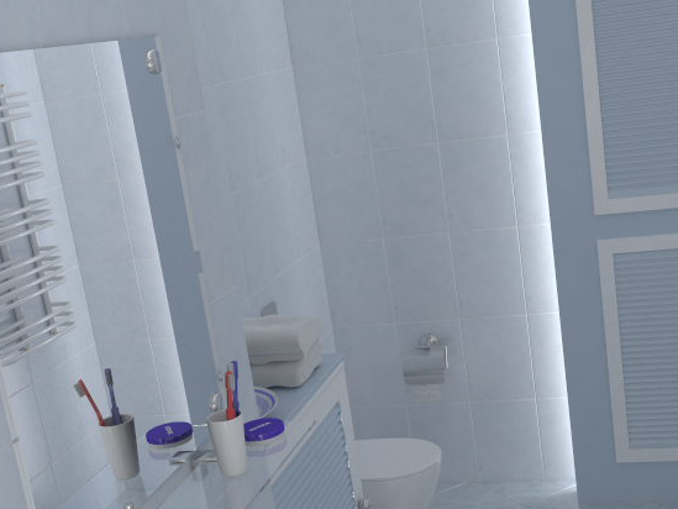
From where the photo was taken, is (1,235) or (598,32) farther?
(598,32)

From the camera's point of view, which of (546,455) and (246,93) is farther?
(546,455)

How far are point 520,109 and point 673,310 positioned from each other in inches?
34.5

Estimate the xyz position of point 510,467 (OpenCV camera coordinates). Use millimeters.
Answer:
(665, 824, 4188)

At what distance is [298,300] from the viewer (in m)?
3.91

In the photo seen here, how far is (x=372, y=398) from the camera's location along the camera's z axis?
4.28m

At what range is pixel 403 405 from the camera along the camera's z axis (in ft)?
14.0

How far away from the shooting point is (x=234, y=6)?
3.57m

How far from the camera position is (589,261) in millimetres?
3725

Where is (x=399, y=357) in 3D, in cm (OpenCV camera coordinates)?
(23, 40, 421)

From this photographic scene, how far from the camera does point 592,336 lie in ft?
12.4

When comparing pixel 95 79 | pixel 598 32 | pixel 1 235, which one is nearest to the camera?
pixel 1 235

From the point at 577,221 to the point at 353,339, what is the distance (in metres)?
1.02

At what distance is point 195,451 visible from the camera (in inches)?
73.2

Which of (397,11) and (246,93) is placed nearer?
(246,93)

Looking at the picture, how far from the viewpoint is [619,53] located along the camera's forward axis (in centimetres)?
355

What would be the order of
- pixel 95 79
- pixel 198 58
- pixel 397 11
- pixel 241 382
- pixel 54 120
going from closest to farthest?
pixel 54 120, pixel 95 79, pixel 241 382, pixel 198 58, pixel 397 11

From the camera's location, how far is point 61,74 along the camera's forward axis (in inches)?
61.0

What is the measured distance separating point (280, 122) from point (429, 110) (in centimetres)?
53

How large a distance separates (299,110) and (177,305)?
2.35m

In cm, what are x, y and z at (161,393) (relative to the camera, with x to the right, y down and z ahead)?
(-28, 22, 175)

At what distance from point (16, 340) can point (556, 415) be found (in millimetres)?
3012

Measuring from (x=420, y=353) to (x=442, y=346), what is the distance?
0.48ft
